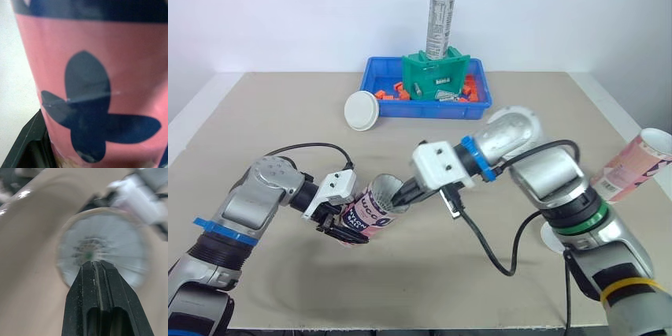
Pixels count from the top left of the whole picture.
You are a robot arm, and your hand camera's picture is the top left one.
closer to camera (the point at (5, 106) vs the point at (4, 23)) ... The point at (5, 106)
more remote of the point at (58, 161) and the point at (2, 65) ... The point at (2, 65)
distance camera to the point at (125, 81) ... 5.0 cm
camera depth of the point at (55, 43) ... 5.3 cm
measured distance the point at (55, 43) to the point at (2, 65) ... 11.4 cm
